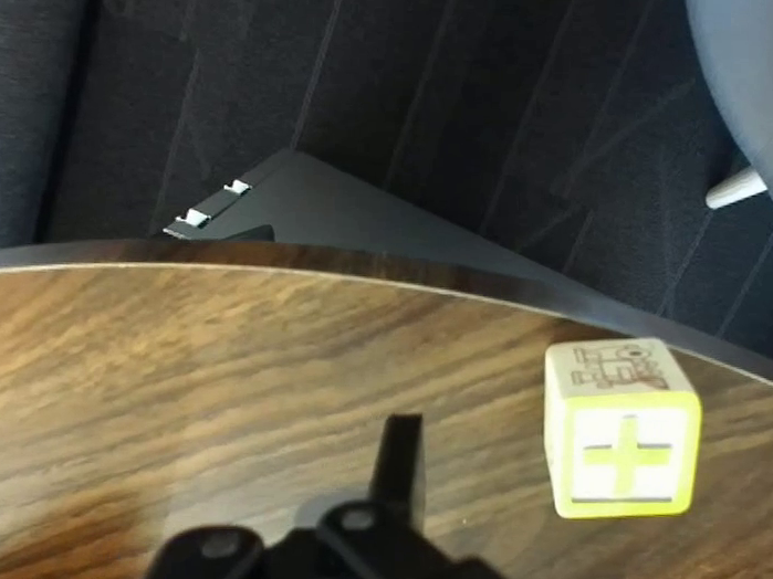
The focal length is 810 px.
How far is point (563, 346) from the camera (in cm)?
19.4
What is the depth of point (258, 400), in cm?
20.1
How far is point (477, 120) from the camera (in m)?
1.19
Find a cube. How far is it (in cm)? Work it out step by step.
Position in the image: (620, 397)
Edge pixels: (619, 339), (626, 515)
Size in pixels = √((626 − 619)² + (515 − 339)²) = 176 px
Real size ≈ 4.0 cm
Distance = focal length × real size / size in pixels = 810 × 4.0 / 176 = 18.4 cm
